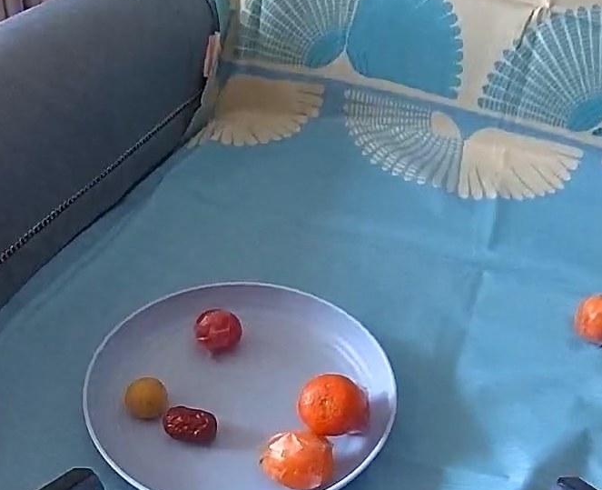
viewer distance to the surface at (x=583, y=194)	25.3 inches
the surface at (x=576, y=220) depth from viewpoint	23.9 inches
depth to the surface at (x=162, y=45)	26.6 inches
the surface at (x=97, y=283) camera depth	19.8 inches
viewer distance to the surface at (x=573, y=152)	27.1 inches
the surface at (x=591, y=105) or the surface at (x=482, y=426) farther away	The surface at (x=591, y=105)
